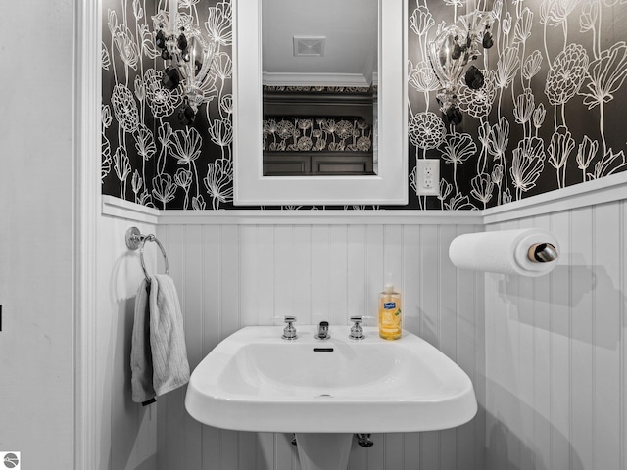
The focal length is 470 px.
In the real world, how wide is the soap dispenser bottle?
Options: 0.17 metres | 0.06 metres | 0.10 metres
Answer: 0.06 metres
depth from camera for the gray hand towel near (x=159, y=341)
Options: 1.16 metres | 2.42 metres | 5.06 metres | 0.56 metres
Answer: 1.16 metres
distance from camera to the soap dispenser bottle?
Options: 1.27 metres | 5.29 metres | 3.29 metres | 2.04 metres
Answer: 1.27 metres
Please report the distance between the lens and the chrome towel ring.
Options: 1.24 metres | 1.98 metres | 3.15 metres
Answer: 1.24 metres
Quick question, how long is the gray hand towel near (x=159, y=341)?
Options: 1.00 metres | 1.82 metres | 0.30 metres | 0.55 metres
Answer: 0.30 metres
